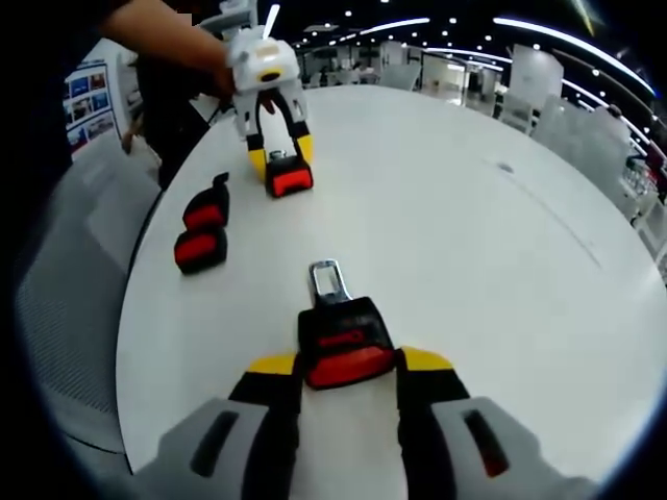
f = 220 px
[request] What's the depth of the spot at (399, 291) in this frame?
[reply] The camera is separated from the spot at (399, 291) by 0.158 m.
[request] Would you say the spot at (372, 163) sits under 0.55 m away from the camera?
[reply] Yes
